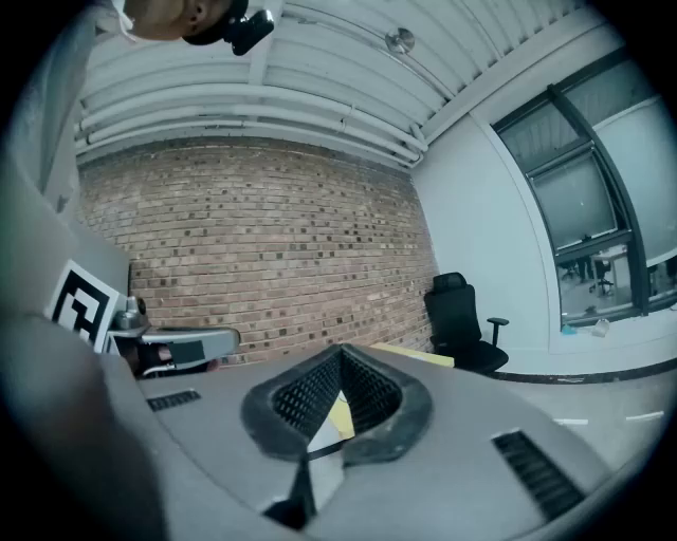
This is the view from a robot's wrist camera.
> Find the distance between the surface at column 324, row 217 and the camera. Report lengths in centimetres.
about 119.7 centimetres
> Can you tell how far the surface at column 380, row 135 is from the camera in centimetres?
about 143.1 centimetres
> Please compare the surface at column 296, row 393 and the surface at column 353, row 336 and say which is nearer to the camera.
the surface at column 296, row 393
> So how far away from us is the surface at column 357, row 286 in this picture in centimetres?
about 118.0 centimetres
